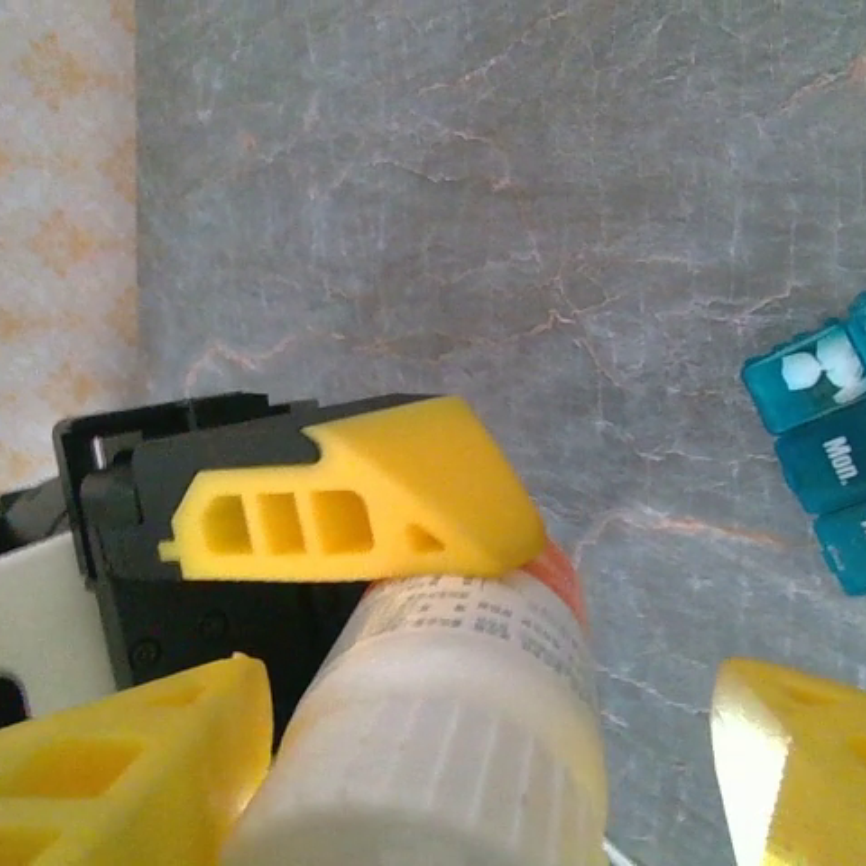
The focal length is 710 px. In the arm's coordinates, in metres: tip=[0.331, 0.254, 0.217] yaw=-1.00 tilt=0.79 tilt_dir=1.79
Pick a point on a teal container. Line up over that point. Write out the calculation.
Teal container: pixel (857, 451)
Going straight down, the gripper lands at: (557, 654)
Gap right in the image: about -0.007 m, ignoring height (the point only appears right of the landing spot because of the viewpoint)
Gap up in the image: about 0.001 m
Image right, in the arm's axes = (cos(yaw), sin(yaw)) = (cos(-1.00), sin(-1.00)) = (0.540, -0.841)
Image up, in the arm's axes = (-sin(yaw), cos(yaw)) = (0.841, 0.540)
Move = gap right * image right + gap up * image up = -0.007 * (0.540, -0.841) + 0.001 * (0.841, 0.540) = (-0.003, 0.006) m
Target = tip + move = (0.331, 0.254) + (-0.003, 0.006) = (0.328, 0.260) m
Length of the move = sqrt((-0.003)^2 + 0.006^2) = 0.007 m
Lined up to begin with (within 0.02 m)? 0.007 < 0.02, so yes
